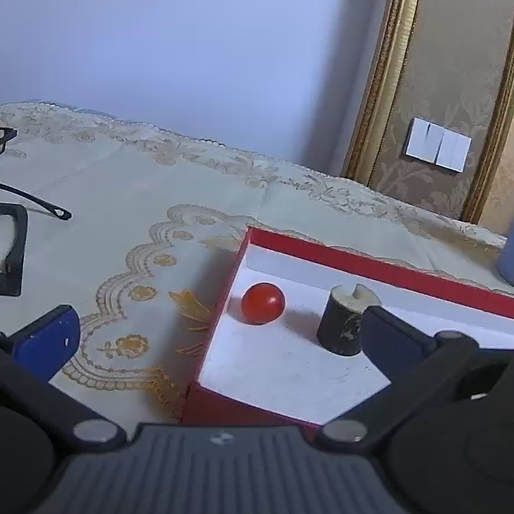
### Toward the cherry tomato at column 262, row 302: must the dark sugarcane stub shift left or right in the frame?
Left

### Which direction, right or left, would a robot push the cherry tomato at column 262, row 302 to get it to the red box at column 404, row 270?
Right

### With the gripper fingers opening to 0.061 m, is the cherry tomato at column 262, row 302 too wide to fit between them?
No

